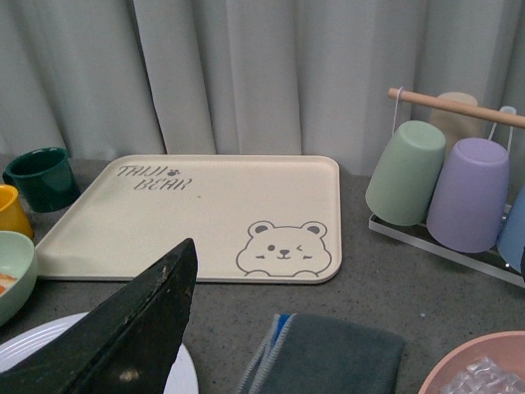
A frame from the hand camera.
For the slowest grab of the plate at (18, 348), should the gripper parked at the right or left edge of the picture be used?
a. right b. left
a
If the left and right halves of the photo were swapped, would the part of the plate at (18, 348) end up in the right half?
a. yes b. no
a
